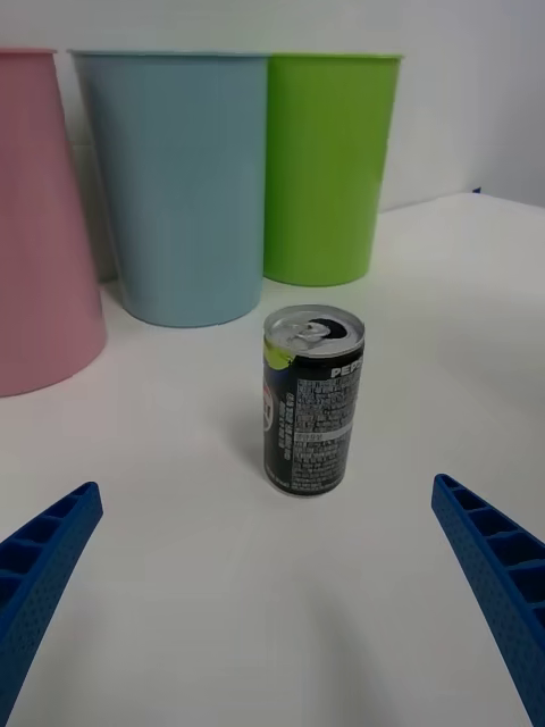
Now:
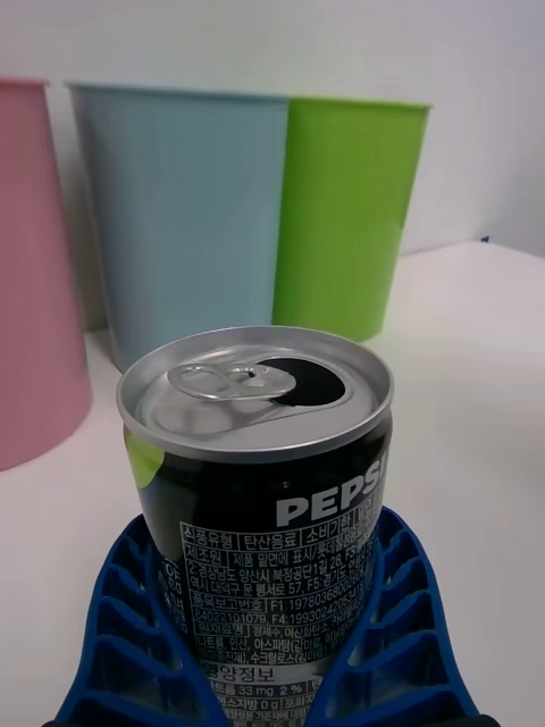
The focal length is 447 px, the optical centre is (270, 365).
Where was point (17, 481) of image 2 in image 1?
[51, 399]
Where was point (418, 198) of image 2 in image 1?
[406, 150]
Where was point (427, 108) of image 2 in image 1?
[399, 58]
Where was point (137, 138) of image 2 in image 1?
[136, 97]
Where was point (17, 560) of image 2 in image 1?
[57, 452]
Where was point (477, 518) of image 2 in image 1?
[437, 415]
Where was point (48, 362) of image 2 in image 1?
[70, 298]
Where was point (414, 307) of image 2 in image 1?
[400, 253]
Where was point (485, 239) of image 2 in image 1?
[477, 190]
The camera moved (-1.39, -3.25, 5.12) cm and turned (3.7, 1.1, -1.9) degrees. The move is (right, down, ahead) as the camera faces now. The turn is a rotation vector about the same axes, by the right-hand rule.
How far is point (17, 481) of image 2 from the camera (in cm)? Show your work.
Same point in image 1: (51, 399)
Lens distortion: small
Corrected for the turn = (51, 399) rotated by (-3.7, -1.1, 1.9) degrees = (37, 421)
Shift in y = 421 - 481 = -60 px
Pixels from centre = 421 - 365 = 56 px
Depth = (focal length * move down - pixels from centre * move ahead) / shift = (447 * (-3.25) - 56 * 5.12) / (-60) = (-1452.75 - 286.72) / (-60) = -1739.47 / (-60) = 29.0 cm
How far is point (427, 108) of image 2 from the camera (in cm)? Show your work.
Same point in image 1: (399, 58)
Lens distortion: small
Corrected for the turn = (399, 58) rotated by (-3.7, -1.1, 1.9) degrees = (394, 104)
Shift in x = 394 - 427 = -33 px
Pixels from centre = 394 - 270 = 124 px
Depth = (focal length * move right - pixels from centre * move ahead) / shift = (447 * (-1.39) - 124 * 5.12) / (-33) = (-621.33 - 634.88) / (-33) = -1256.21 / (-33) = 38.1 cm
